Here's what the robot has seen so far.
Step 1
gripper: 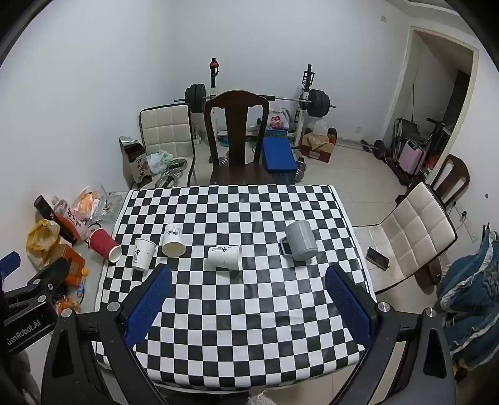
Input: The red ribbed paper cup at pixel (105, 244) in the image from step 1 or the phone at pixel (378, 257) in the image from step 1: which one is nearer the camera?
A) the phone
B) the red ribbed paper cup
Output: B)
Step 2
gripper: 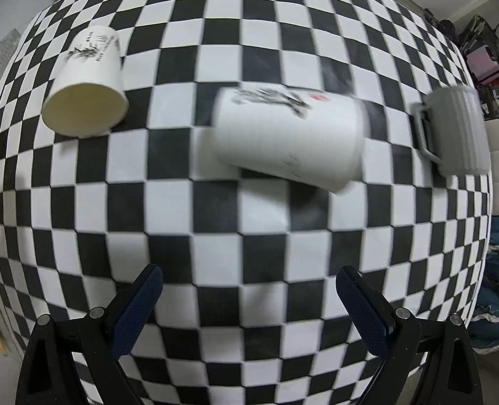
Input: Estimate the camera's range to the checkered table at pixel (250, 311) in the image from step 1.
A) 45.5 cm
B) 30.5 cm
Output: A)
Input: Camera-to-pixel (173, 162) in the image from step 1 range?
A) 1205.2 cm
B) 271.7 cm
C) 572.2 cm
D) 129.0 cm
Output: D)
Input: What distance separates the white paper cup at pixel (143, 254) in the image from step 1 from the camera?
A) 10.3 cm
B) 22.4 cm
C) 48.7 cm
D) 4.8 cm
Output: C)
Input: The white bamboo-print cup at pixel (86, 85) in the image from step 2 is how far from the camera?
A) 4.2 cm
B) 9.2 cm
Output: B)
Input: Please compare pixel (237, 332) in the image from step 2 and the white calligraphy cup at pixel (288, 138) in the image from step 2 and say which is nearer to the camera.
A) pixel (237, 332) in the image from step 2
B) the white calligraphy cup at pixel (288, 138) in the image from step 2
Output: B)
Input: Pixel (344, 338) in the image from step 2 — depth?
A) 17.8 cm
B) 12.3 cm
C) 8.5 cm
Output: A)
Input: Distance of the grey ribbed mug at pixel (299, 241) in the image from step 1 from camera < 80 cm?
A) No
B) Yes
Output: B)
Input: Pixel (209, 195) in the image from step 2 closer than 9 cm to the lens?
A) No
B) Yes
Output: A)
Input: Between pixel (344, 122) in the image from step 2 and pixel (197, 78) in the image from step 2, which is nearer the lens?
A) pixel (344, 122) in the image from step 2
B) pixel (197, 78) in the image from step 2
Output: A)
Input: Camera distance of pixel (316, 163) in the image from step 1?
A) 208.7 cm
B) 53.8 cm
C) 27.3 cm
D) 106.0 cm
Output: A)
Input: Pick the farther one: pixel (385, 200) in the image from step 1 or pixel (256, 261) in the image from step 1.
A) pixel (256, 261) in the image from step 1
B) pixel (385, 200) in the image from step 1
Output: B)
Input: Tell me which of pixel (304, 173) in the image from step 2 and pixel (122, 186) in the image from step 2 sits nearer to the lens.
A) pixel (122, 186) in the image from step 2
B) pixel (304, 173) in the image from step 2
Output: B)
